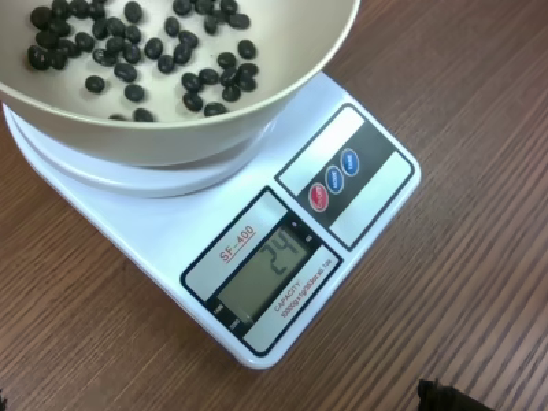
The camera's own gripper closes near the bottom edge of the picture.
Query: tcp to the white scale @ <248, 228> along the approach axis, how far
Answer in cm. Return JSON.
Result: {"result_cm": 13.4}
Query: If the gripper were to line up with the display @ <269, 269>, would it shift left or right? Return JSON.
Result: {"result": "right"}
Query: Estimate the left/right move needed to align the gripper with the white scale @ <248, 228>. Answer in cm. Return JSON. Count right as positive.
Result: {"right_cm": 1.5}
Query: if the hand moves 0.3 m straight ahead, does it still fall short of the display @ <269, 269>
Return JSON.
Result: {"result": false}
